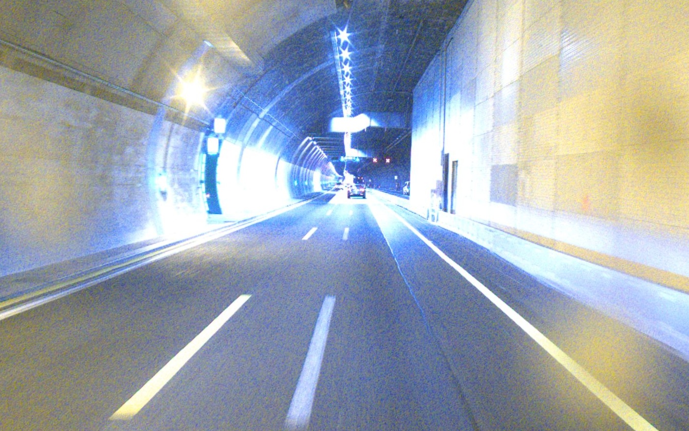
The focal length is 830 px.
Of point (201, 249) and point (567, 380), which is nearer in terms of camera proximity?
point (567, 380)

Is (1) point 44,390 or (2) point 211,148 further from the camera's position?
(2) point 211,148

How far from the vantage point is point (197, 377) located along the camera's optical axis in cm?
662

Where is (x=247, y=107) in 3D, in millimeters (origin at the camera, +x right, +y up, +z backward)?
(-4201, 4464, -35837)

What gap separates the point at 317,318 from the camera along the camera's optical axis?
946cm

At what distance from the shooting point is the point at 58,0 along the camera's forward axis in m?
12.9

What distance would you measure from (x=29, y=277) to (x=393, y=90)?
48.5 m

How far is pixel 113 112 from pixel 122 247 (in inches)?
110

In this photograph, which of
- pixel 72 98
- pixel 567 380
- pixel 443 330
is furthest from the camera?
pixel 72 98

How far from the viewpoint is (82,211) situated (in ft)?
54.1

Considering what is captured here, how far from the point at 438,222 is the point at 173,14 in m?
15.8

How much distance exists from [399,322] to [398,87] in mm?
50599

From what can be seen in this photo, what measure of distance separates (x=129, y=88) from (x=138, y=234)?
11.2 ft

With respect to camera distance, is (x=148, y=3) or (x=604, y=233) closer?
(x=604, y=233)

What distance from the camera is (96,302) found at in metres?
10.7

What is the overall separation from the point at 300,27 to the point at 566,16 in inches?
541

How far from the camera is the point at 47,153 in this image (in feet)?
48.4

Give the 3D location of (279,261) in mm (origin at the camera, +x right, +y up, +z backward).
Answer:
(-1310, -866, -16757)

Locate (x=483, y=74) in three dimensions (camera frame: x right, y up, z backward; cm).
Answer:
(453, 437, -2652)

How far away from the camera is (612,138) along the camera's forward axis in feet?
41.6

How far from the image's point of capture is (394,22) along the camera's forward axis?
113ft

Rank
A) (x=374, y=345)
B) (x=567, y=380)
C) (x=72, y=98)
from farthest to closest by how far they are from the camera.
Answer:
1. (x=72, y=98)
2. (x=374, y=345)
3. (x=567, y=380)

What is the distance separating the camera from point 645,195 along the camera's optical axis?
1114 cm
